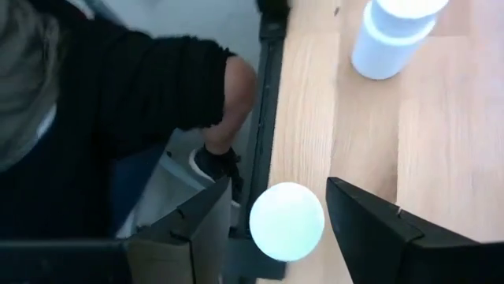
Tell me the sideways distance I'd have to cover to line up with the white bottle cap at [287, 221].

right 5 mm

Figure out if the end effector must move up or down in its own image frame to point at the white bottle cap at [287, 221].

down

